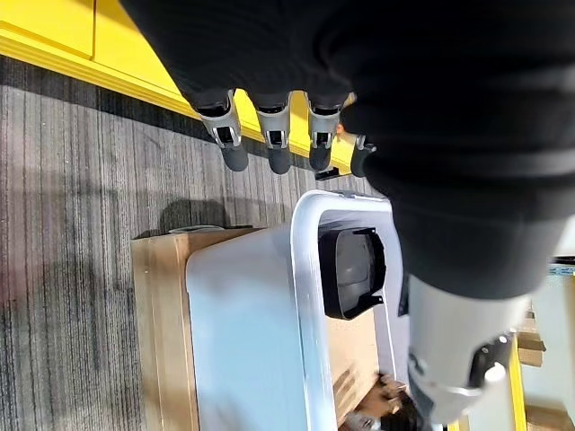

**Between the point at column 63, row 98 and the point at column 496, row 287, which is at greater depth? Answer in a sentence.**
It's the point at column 63, row 98.

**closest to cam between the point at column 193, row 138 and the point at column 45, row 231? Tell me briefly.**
The point at column 45, row 231, it seems.

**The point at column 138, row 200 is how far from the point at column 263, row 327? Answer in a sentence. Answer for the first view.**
The distance is about 0.419 m.

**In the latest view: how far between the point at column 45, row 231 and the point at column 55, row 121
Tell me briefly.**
Around 0.191 m.

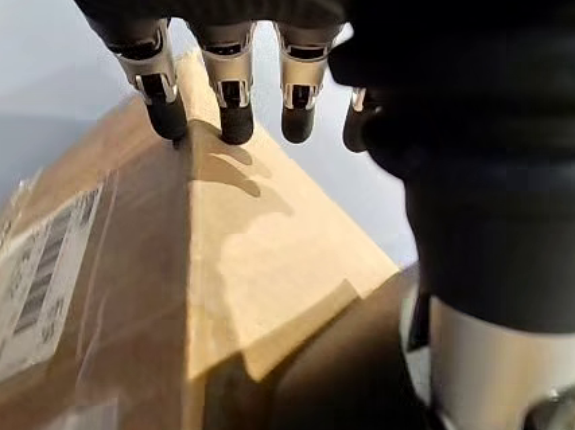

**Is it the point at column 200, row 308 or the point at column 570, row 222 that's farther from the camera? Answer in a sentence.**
That would be the point at column 200, row 308.

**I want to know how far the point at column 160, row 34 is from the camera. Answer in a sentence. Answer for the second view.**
I'd say 0.118 m.

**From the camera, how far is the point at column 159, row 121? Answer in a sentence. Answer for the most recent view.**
The point at column 159, row 121 sits about 0.148 m away.

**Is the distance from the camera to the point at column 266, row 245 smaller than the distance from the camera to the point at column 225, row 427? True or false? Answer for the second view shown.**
false

